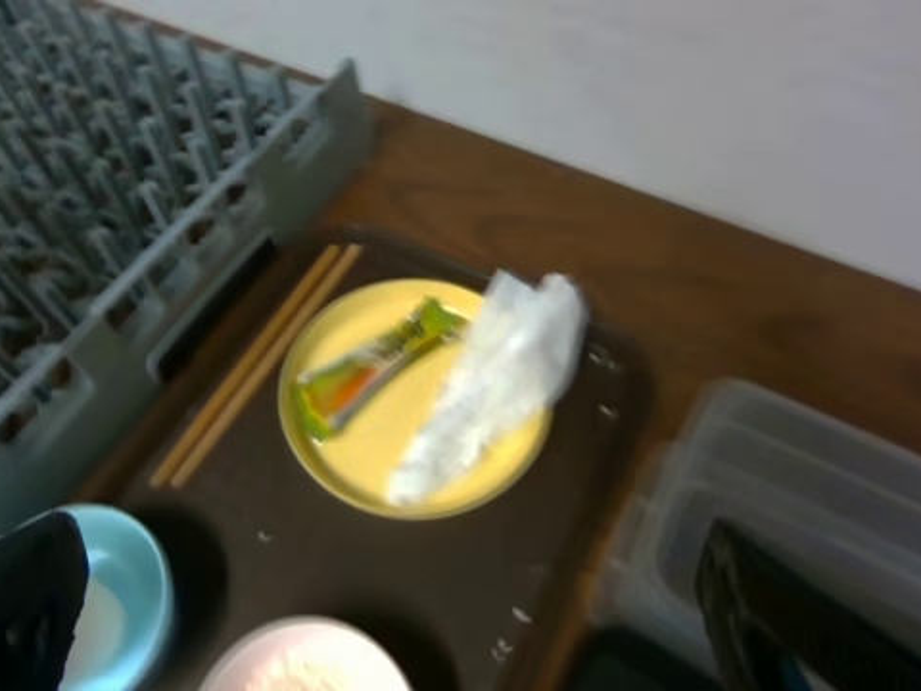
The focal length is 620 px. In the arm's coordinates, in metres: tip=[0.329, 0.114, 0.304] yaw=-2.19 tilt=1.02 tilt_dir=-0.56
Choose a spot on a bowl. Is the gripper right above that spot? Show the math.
Bowl: pixel (315, 643)
Going straight down, the gripper lands: below the image
Gap right in the image ≈ -0.064 m
Gap up in the image ≈ 0.027 m
Image right, in the arm's axes = (cos(yaw), sin(yaw)) = (cos(-2.19), sin(-2.19)) = (-0.580, -0.814)
Image up, in the arm's axes = (-sin(yaw), cos(yaw)) = (0.814, -0.580)
Move = gap right * image right + gap up * image up = -0.064 * (-0.580, -0.814) + 0.027 * (0.814, -0.580) = (0.059, 0.036) m
New position = tip + move = (0.329, 0.114) + (0.059, 0.036) = (0.388, 0.150) m
Distance to move = sqrt(0.059^2 + 0.036^2) = 0.069 m
Lined up (within 0.02 m)? 0.069 >= 0.02, so no
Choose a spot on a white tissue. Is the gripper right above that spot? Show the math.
White tissue: pixel (511, 375)
Going straight down, the gripper lands: below the image
Gap right in the image ≈ 0.060 m
Gap up in the image ≈ 0.196 m
Image right, in the arm's axes = (cos(yaw), sin(yaw)) = (cos(-2.19), sin(-2.19)) = (-0.580, -0.814)
Image up, in the arm's axes = (-sin(yaw), cos(yaw)) = (0.814, -0.580)
Move = gap right * image right + gap up * image up = 0.060 * (-0.580, -0.814) + 0.196 * (0.814, -0.580) = (0.125, -0.163) m
New position = tip + move = (0.329, 0.114) + (0.125, -0.163) = (0.454, -0.049) m
Distance to move = sqrt(0.125^2 + (-0.163)^2) = 0.205 m
Lined up (within 0.02 m)? 0.205 >= 0.02, so no
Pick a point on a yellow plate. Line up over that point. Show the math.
Yellow plate: pixel (348, 461)
Going straight down, the gripper lands: below the image
Gap right in the image ≈ -0.054 m
Gap up in the image ≈ 0.147 m
Image right, in the arm's axes = (cos(yaw), sin(yaw)) = (cos(-2.19), sin(-2.19)) = (-0.580, -0.814)
Image up, in the arm's axes = (-sin(yaw), cos(yaw)) = (0.814, -0.580)
Move = gap right * image right + gap up * image up = -0.054 * (-0.580, -0.814) + 0.147 * (0.814, -0.580) = (0.151, -0.041) m
New position = tip + move = (0.329, 0.114) + (0.151, -0.041) = (0.480, 0.073) m
Distance to move = sqrt(0.151^2 + (-0.041)^2) = 0.156 m
Already lined up (within 0.02 m)? 0.156 >= 0.02, so no
